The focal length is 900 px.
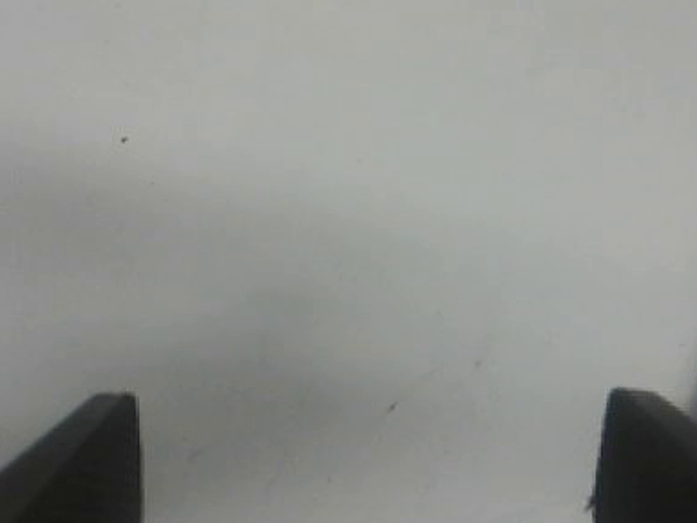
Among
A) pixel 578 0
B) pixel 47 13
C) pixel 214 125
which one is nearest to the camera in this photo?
pixel 47 13

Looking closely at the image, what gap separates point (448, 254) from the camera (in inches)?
11.10

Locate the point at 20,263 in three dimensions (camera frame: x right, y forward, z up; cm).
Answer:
(-8.6, 24.1, 0.0)

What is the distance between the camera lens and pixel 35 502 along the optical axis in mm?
89

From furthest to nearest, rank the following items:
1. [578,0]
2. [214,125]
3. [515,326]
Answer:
[515,326]
[578,0]
[214,125]

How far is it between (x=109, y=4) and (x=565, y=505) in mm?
232

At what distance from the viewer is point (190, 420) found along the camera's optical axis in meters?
0.272

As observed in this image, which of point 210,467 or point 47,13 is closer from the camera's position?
point 47,13

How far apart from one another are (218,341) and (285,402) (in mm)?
31

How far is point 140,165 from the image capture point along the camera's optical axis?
0.243m

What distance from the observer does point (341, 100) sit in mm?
254

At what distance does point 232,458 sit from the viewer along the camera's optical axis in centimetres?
28.1

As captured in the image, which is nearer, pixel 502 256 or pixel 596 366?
pixel 502 256

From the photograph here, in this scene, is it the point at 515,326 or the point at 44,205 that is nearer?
the point at 44,205

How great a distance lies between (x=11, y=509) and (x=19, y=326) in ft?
0.554

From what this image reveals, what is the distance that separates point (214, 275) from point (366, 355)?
2.22 inches

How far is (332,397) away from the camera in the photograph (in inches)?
11.25

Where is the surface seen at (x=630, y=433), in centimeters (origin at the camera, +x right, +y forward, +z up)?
(3.4, 10.9, -2.1)

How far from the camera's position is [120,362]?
0.259 m

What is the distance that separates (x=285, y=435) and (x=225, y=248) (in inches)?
2.57

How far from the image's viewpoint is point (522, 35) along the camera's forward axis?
266mm

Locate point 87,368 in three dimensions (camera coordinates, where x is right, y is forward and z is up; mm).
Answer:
(-73, 257, -30)

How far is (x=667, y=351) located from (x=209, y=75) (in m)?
0.191
